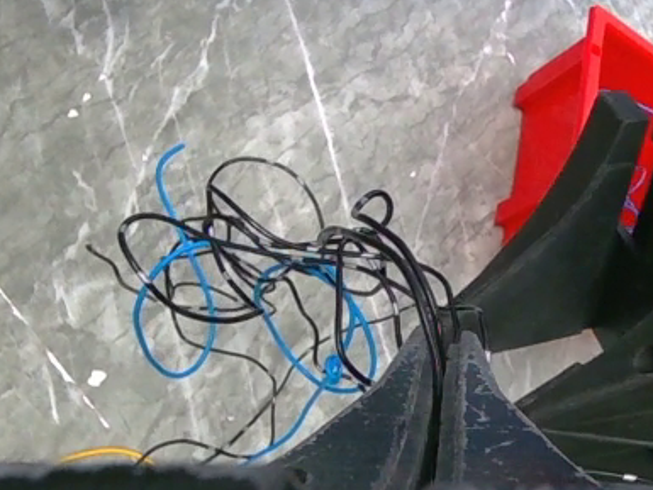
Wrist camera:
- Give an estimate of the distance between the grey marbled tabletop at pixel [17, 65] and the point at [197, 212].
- Approx. 100 millimetres
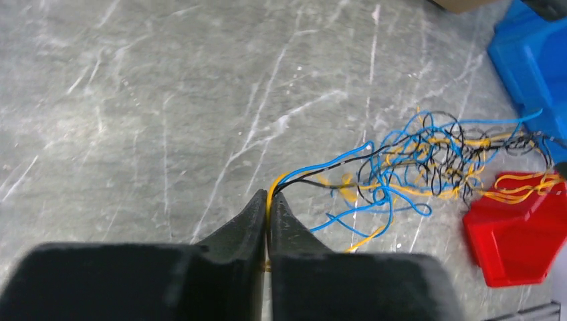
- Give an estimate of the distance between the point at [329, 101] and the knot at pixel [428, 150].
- Approx. 180 millimetres
